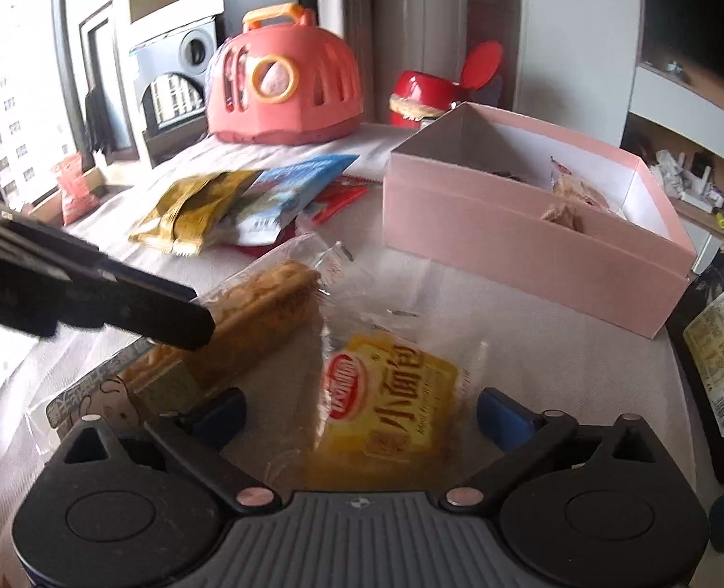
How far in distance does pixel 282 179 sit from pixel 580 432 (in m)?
0.257

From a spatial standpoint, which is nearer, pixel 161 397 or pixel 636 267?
pixel 161 397

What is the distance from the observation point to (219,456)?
6.7 centimetres

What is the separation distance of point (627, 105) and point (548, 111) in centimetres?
33.3

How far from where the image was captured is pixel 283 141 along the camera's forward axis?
1.265 ft

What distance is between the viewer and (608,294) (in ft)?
0.567

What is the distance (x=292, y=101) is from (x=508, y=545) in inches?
16.05

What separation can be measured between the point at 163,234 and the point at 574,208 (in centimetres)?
25.5

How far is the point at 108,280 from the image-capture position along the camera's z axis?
3.60 inches

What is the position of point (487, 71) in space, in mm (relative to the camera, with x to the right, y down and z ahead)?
(367, -658, 849)

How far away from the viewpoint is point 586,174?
0.294 metres

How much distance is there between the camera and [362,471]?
0.300ft

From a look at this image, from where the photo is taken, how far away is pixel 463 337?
0.177 meters

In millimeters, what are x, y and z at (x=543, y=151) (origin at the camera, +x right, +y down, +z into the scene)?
(182, -146, 304)

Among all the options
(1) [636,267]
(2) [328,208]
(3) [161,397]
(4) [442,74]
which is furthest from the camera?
(4) [442,74]

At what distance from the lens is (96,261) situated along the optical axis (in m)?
0.127

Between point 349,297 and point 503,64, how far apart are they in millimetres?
1400

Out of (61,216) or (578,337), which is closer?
(578,337)

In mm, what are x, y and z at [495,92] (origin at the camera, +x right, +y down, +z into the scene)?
(526, -805, 1176)

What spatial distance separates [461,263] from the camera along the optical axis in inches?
8.49

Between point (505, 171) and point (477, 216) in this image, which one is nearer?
point (477, 216)

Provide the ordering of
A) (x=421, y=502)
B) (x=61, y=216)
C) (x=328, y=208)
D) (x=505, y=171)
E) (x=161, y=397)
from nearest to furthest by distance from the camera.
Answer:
(x=421, y=502) → (x=161, y=397) → (x=328, y=208) → (x=505, y=171) → (x=61, y=216)

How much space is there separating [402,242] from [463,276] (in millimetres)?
46
